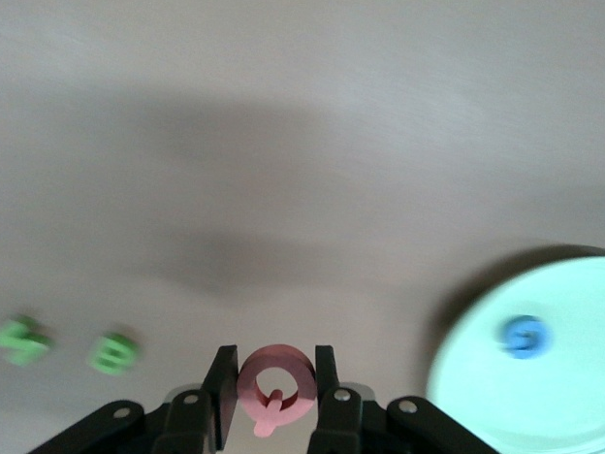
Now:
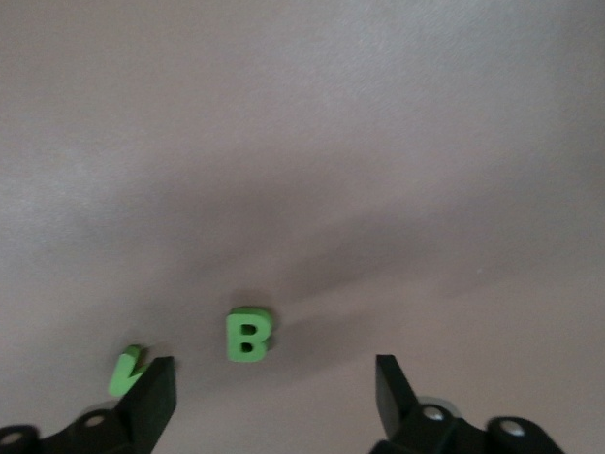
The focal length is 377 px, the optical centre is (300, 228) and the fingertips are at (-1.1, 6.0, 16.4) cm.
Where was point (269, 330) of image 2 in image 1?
[132, 360]
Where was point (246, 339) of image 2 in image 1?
[110, 358]
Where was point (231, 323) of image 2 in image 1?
[103, 342]
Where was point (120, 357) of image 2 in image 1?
[13, 322]
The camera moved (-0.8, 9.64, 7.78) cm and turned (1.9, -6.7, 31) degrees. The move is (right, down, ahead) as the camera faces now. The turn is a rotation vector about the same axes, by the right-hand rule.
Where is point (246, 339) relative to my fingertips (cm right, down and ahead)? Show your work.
Same point in image 1: (110, 358)
Lens distortion: small
With the camera's turn undone = (110, 358) rotated by (-1.9, 6.7, -31) degrees = (251, 433)
Parallax in y = 433 - 339 = 94 px
Pixels from centre = 433 - 228 = 205 px
Depth = (focal length × move down - pixels from centre × move ahead) / parallax = (377 × 9.64 - 205 × 7.78) / 94 = (3634.28 - 1594.9) / 94 = 2039.38 / 94 = 21.7 cm
Right of the camera = (x - centre x) × depth / focal length = (246 - 300) × 21.7 / 377 = -3.1 cm
Down from the camera = (y - centre y) × depth / focal length = (339 - 228) × 21.7 / 377 = 6.4 cm
From the fingertips = (right, down, depth) - fingertips = (-3.1, 6.4, 21.7) - (-1.1, 6.0, 16.4) = (-2.0, 0.4, 5.3) cm
If I closed now, would that point be between the fingertips? no
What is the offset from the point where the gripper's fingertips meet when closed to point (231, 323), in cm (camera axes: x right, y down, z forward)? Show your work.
Same point in image 1: (103, 342)
Lens distortion: small
With the camera's turn undone = (103, 342) rotated by (-1.9, 6.7, -31) degrees = (238, 422)
Parallax in y = 422 - 323 = 99 px
Pixels from centre = 422 - 228 = 194 px
Depth = (focal length × move down - pixels from centre × move ahead) / parallax = (377 × 9.64 - 194 × 7.78) / 99 = (3634.28 - 1509.32) / 99 = 2124.96 / 99 = 21.5 cm
Right of the camera = (x - centre x) × depth / focal length = (231 - 300) × 21.5 / 377 = -3.9 cm
Down from the camera = (y - centre y) × depth / focal length = (323 - 228) × 21.5 / 377 = 5.4 cm
From the fingertips = (right, down, depth) - fingertips = (-3.9, 5.4, 21.5) - (-1.1, 6.0, 16.4) = (-2.8, -0.6, 5.1) cm
If I closed now, would that point be between the fingertips? no
